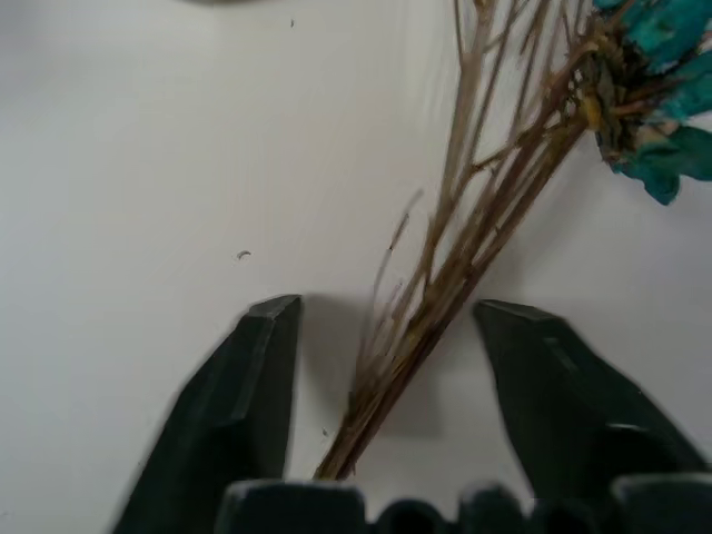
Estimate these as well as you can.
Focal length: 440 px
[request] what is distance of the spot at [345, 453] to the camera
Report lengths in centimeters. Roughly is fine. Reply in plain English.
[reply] Looking through the camera, the spot at [345, 453] is about 10 centimetres away.
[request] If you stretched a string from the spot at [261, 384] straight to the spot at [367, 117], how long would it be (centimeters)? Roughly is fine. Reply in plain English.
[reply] A straight line from the spot at [261, 384] to the spot at [367, 117] would be 8 centimetres long.
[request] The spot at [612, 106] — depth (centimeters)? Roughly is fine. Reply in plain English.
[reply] From the viewpoint of this photo, the spot at [612, 106] is 9 centimetres away.
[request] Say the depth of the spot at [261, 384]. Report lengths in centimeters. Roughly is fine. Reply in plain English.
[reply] The spot at [261, 384] has a depth from the camera of 7 centimetres.
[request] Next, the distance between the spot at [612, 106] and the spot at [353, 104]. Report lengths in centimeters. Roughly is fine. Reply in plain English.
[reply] A string stretched from the spot at [612, 106] to the spot at [353, 104] would measure 6 centimetres.
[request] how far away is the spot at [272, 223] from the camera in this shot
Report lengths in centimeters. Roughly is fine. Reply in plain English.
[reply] From where the picture was taken, the spot at [272, 223] is about 12 centimetres away.
